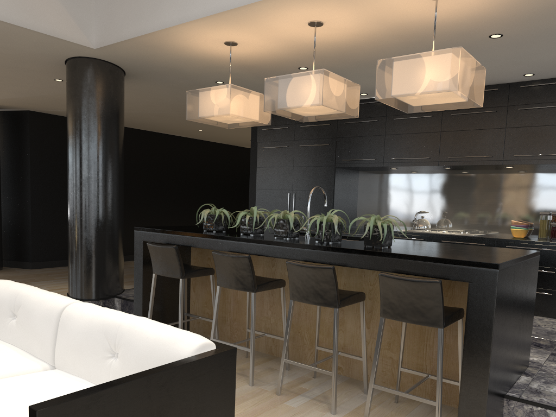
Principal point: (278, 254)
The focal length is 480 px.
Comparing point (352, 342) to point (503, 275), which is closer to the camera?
point (503, 275)

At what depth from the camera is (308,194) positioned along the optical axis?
6.90m

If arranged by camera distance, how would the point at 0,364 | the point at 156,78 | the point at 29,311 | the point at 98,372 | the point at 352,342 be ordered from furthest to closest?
the point at 156,78, the point at 352,342, the point at 29,311, the point at 0,364, the point at 98,372

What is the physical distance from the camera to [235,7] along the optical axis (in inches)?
137

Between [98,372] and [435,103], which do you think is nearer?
[98,372]

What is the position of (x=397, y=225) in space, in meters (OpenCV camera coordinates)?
(0.78, -0.19, 3.14)

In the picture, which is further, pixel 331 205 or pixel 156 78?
pixel 331 205

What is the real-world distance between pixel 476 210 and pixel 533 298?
3.00 metres

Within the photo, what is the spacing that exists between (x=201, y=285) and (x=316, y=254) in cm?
186

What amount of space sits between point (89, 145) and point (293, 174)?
118 inches

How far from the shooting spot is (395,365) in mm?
3510

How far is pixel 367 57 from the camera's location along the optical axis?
4.53m

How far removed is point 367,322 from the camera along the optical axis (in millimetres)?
3624

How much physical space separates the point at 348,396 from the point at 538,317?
2.92 metres

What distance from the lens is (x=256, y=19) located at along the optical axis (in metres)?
3.71

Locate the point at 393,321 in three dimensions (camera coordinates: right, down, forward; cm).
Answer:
(85, 49, 349)

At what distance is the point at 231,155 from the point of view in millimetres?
12123

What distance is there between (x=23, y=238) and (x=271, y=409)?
7.04 metres

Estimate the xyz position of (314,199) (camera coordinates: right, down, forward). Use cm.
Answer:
(52, -78, 685)

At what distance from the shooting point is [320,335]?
389 cm

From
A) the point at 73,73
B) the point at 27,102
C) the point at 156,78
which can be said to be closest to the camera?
the point at 73,73

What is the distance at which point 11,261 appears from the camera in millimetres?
8525

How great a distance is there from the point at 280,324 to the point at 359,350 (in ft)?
2.53
